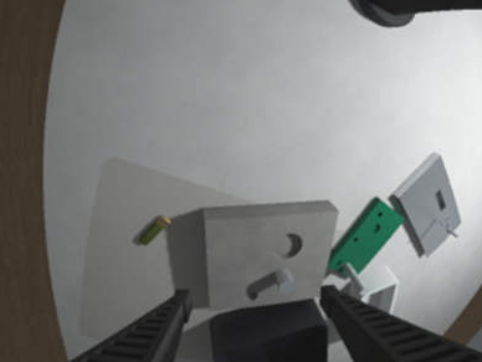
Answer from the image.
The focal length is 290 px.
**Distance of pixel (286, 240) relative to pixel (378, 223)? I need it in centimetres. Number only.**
15.6

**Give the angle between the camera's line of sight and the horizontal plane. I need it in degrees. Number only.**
65

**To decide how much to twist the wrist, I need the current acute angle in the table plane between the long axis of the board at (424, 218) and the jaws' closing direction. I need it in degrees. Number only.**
48

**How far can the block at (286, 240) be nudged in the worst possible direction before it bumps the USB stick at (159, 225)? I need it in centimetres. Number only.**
4.3

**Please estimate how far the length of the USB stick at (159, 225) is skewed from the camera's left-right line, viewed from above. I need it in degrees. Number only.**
43

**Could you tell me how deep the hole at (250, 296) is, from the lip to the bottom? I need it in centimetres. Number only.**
0.9

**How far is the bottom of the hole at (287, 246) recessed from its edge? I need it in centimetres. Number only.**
1.0

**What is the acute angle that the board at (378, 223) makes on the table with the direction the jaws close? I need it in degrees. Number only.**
56

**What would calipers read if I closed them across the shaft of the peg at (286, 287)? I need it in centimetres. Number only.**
2.3

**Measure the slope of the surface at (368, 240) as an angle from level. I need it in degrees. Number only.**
0

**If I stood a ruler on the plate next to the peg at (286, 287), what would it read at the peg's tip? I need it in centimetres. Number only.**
2.7

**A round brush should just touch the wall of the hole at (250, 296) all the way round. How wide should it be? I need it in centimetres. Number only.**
2.1

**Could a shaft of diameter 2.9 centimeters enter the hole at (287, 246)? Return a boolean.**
True

